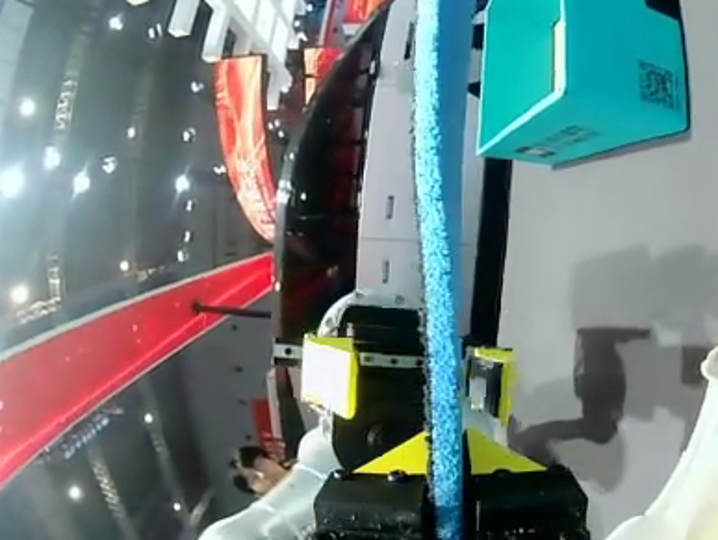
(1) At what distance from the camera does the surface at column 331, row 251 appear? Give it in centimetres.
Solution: 282.7 centimetres
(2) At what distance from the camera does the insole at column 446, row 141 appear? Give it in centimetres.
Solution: 7.0 centimetres
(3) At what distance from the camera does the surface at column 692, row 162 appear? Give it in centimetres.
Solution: 25.4 centimetres
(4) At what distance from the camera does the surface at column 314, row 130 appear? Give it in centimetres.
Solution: 258.2 centimetres
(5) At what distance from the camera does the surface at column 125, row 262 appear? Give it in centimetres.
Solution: 547.2 centimetres
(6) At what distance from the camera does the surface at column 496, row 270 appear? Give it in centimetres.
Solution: 260.1 centimetres
